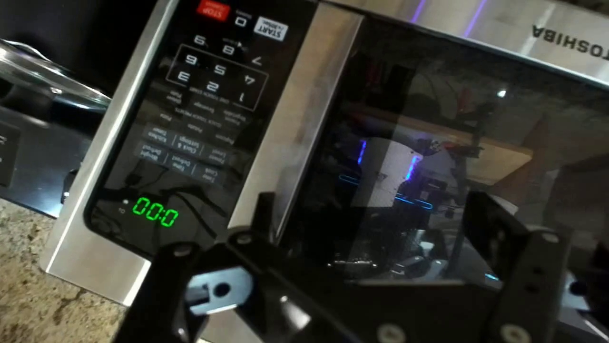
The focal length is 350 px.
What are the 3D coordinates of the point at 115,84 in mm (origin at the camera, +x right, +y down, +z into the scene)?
(-188, -87, 344)

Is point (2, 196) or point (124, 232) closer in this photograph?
point (124, 232)

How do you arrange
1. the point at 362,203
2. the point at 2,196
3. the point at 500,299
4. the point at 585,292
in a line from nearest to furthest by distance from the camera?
1. the point at 500,299
2. the point at 585,292
3. the point at 362,203
4. the point at 2,196

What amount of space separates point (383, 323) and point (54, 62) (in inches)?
13.94

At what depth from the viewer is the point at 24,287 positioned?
0.595 m

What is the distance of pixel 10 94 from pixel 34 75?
65 mm

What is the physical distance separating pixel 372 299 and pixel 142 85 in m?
0.197

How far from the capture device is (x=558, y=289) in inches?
3.41

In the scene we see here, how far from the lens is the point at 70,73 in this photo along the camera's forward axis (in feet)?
1.028

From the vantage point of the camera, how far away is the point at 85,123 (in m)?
0.486

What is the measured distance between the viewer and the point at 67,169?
19.86 inches

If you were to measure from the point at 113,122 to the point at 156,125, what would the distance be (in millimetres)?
29

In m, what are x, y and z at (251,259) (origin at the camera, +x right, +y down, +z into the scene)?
(-0.016, 0.026, 0.105)

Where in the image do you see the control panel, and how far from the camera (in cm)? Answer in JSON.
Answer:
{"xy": [204, 95], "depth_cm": 21.0}

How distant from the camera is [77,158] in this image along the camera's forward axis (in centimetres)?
49.9

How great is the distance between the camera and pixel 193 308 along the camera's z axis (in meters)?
0.109

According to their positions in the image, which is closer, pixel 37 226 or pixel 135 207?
pixel 135 207

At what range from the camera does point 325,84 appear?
0.189 meters
